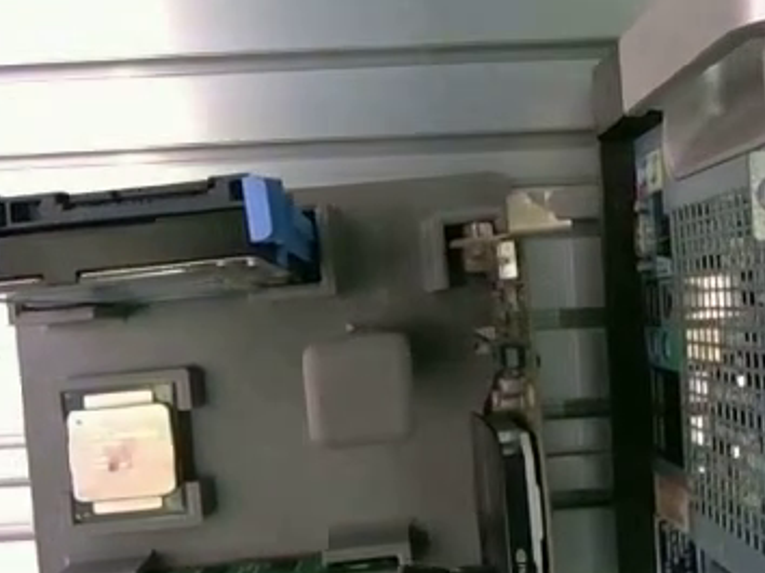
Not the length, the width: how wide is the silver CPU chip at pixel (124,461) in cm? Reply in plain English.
It measures about 4.3 cm.
